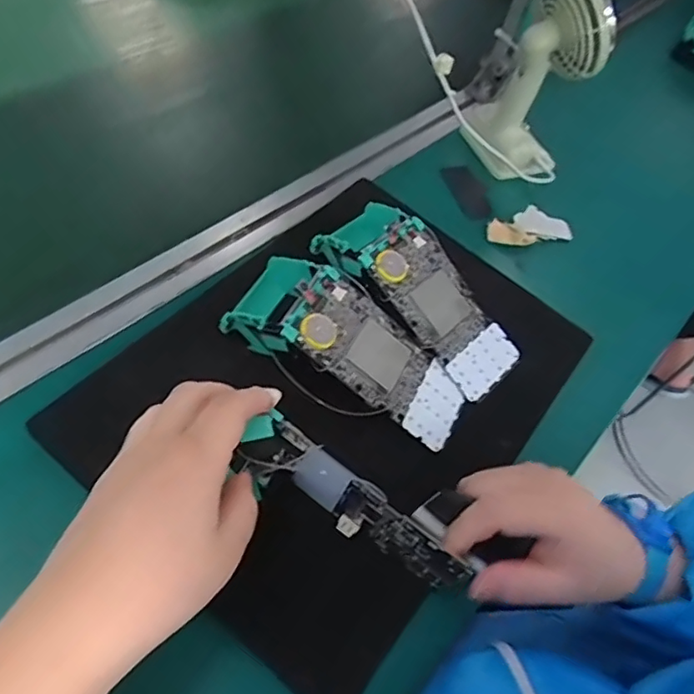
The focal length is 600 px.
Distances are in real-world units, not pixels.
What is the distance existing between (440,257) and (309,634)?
281 millimetres

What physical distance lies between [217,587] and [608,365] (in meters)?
1.17

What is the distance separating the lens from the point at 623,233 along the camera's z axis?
0.99 meters

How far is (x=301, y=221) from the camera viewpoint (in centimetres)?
52.0

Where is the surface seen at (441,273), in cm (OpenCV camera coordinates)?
(7.3, -5.7, 45.7)

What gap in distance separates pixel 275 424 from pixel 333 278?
5.22 inches

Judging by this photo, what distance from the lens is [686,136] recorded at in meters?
0.76

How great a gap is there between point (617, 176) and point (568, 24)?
1.442 ft

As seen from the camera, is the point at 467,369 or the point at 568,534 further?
the point at 467,369

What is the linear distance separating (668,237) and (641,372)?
0.36m

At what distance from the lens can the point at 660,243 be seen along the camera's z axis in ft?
3.28

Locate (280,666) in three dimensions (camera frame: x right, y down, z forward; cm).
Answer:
(-4.1, 19.8, 36.9)

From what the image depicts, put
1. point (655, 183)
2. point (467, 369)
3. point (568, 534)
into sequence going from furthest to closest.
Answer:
point (655, 183) → point (467, 369) → point (568, 534)

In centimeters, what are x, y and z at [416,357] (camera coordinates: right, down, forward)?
(5.0, 0.7, 42.4)

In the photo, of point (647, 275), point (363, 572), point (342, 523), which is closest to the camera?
point (342, 523)

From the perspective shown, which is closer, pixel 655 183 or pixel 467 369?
pixel 467 369

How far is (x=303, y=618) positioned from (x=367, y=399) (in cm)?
14.6

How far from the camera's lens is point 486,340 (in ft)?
1.49

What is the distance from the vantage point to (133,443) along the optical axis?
28.3 cm

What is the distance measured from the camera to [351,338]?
0.41 meters

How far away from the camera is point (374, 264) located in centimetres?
43.1

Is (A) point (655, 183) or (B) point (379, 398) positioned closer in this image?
(B) point (379, 398)

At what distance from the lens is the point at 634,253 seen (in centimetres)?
103.1
